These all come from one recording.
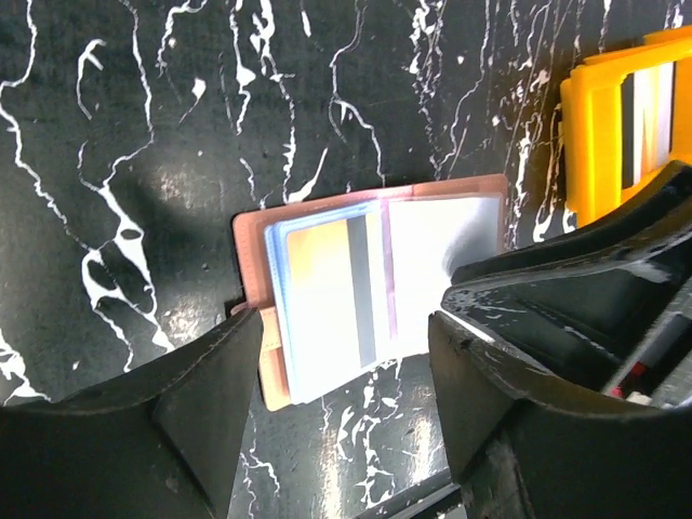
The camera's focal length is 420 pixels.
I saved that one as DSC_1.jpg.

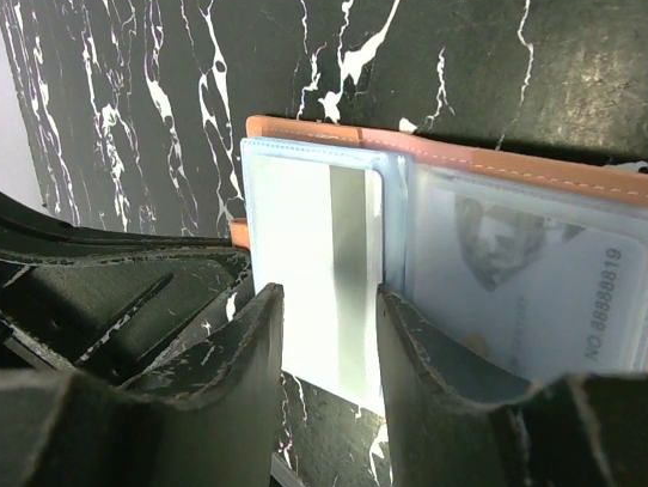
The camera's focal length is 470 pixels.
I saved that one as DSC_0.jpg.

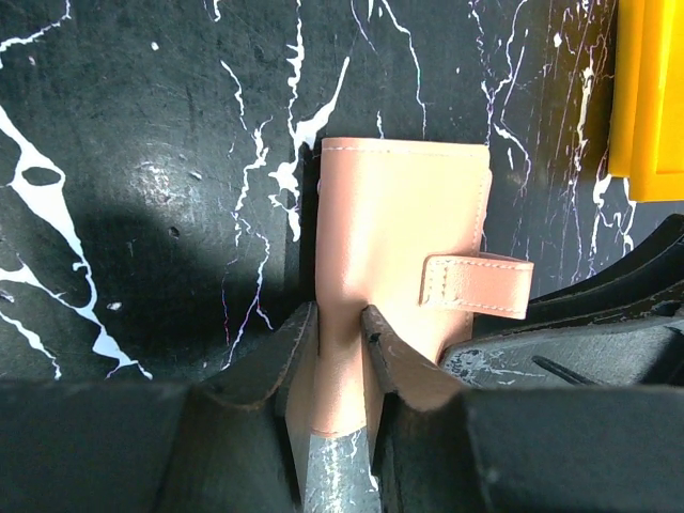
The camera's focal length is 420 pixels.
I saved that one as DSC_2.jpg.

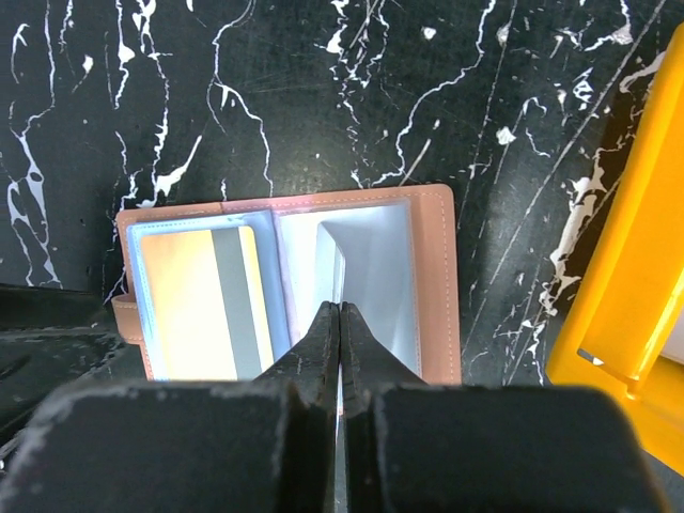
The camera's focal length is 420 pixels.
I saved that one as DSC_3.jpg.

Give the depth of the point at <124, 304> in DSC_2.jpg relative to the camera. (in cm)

Looks like 11.7 cm.

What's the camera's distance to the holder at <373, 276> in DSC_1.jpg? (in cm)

Around 22.7 cm.

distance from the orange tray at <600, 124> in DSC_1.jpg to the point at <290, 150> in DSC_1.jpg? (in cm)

It's about 21.2 cm.

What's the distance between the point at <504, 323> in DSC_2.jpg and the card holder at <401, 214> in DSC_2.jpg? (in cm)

Approximately 7.6 cm.

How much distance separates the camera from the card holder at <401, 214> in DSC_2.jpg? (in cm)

Depth: 14.3 cm.

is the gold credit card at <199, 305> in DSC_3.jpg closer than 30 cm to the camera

Yep.

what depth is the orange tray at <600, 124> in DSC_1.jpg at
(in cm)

Around 27.6 cm.

